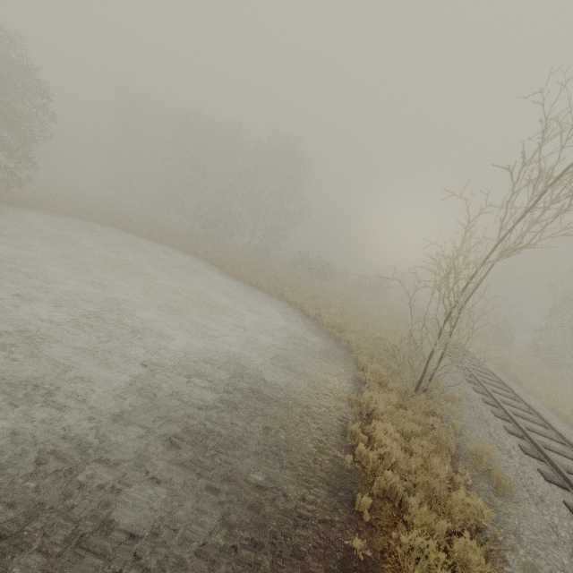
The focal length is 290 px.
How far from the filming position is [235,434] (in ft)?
19.2

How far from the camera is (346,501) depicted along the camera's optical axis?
16.7ft

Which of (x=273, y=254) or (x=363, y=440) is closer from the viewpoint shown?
(x=363, y=440)

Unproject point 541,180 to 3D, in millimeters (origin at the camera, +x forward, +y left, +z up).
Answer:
(7684, -6831, 2845)

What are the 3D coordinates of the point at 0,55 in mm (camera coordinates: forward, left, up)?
(18438, 18409, 14836)

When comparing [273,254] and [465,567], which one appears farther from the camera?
[273,254]

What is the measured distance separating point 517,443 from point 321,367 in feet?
19.3

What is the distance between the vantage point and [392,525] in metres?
4.89

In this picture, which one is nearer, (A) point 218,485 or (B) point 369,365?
(A) point 218,485

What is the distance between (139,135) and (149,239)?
28.1 meters

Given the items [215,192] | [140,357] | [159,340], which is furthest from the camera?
[215,192]

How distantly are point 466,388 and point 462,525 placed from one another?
24.2 ft

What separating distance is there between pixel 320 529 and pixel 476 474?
13.4 ft

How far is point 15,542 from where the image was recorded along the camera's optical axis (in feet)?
10.5

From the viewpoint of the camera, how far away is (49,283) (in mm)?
10367

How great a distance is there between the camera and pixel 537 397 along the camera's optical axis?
14.9m

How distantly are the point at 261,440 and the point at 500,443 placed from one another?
664 centimetres

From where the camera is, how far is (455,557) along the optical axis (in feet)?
14.3

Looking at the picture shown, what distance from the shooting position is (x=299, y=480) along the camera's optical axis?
206 inches

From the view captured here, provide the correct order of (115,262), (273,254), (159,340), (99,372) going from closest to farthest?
(99,372)
(159,340)
(115,262)
(273,254)

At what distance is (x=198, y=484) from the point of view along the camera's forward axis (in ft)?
14.9
